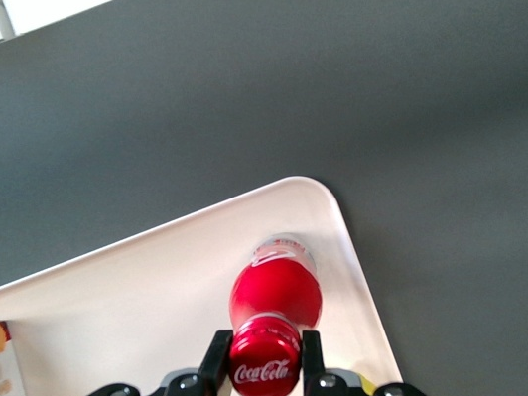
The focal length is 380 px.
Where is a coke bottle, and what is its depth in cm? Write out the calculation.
Position in the image: (276, 295)
Edges: (231, 318), (318, 318)
Size in the image = 318 - 231 = 87 px
Physical size ~ 4.0 cm
Distance from the camera = focal length * physical size / size in the image = 380 * 4.0 / 87 = 17.5 cm
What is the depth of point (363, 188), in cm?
31.0
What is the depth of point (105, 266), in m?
0.317
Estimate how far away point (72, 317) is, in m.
0.319
